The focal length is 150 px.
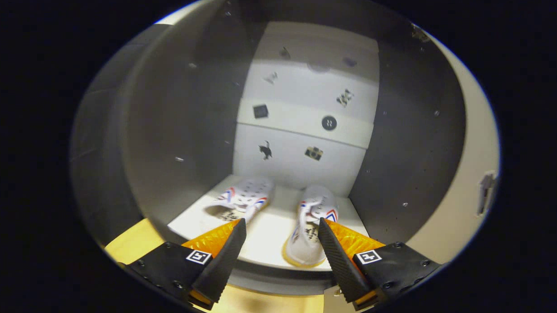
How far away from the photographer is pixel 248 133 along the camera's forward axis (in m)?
0.37

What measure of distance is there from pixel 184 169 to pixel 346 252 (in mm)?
241

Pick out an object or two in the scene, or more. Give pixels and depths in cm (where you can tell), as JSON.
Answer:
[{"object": "yellowish wooden floor", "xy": [129, 244]}, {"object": "cabinet door", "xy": [471, 185]}, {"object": "open shoe cabinet", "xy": [174, 131], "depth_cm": 16.4}]

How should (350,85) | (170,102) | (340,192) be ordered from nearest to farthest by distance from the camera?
(170,102) < (350,85) < (340,192)

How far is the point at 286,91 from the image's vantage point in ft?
1.10

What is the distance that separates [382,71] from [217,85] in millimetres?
399

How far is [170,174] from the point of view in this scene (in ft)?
0.56

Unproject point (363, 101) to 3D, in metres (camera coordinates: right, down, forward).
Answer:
(0.214, -0.165, 0.307)

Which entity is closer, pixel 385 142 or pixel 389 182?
pixel 389 182

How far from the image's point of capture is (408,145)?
170 millimetres

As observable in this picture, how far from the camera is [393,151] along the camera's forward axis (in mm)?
215

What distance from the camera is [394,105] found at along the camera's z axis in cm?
21.6

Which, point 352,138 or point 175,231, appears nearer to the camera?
point 175,231

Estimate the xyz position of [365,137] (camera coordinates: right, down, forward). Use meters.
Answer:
(0.218, -0.058, 0.326)

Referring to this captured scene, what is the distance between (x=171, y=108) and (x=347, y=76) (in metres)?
0.39

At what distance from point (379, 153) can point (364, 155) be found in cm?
7.0

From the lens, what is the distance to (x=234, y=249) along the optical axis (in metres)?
0.10

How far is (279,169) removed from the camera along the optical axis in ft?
1.26
